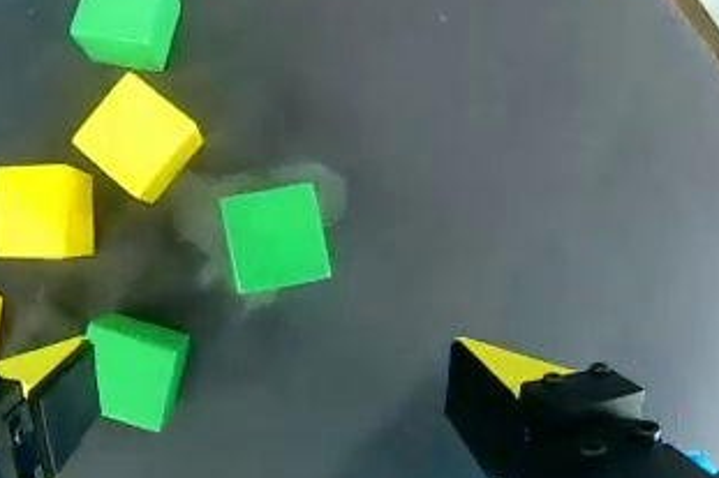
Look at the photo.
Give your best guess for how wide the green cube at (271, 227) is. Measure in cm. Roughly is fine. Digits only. 3
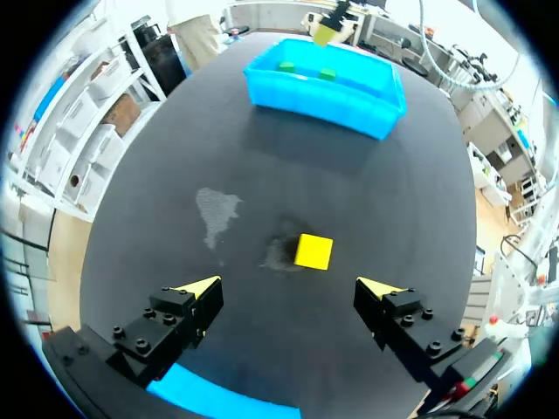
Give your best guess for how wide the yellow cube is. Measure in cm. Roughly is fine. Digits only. 3
